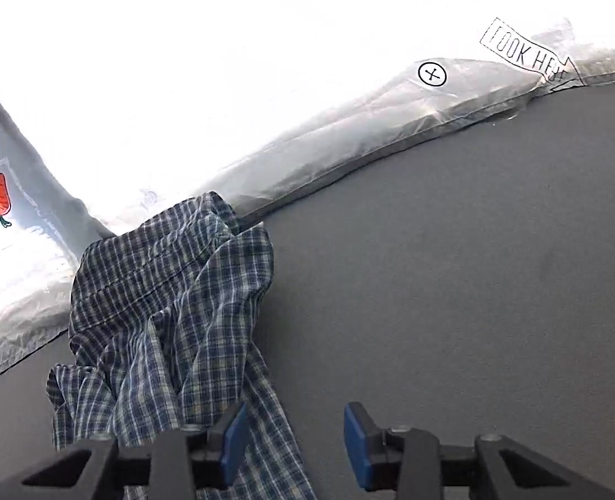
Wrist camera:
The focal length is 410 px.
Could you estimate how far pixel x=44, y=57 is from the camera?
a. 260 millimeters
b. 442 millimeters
a
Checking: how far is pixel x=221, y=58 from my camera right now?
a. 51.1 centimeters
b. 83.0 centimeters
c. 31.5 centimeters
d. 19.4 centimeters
c
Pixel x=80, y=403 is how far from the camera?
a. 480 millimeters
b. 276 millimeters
b
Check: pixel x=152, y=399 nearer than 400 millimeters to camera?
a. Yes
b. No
a
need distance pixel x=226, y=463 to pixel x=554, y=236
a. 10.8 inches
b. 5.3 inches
a
